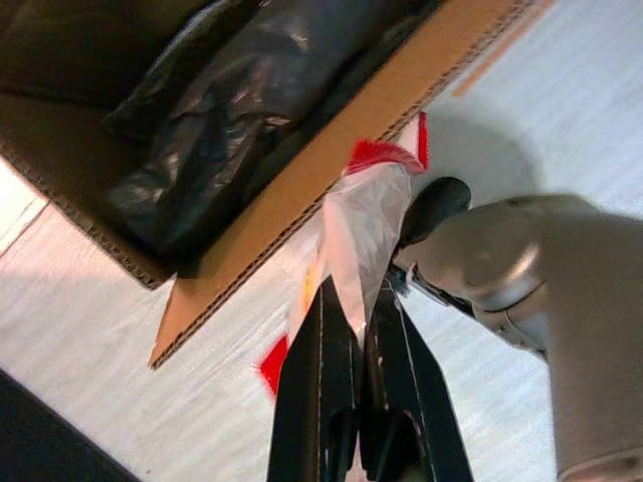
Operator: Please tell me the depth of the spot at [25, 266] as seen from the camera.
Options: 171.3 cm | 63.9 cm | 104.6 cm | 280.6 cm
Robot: 63.9 cm
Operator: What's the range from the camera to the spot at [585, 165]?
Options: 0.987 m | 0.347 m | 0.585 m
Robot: 0.585 m
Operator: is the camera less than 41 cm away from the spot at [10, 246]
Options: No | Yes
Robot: No
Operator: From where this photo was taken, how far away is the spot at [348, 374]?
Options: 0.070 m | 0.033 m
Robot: 0.070 m
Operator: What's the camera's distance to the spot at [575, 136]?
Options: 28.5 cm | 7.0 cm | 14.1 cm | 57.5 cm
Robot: 57.5 cm
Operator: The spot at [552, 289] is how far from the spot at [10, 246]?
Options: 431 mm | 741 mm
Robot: 741 mm
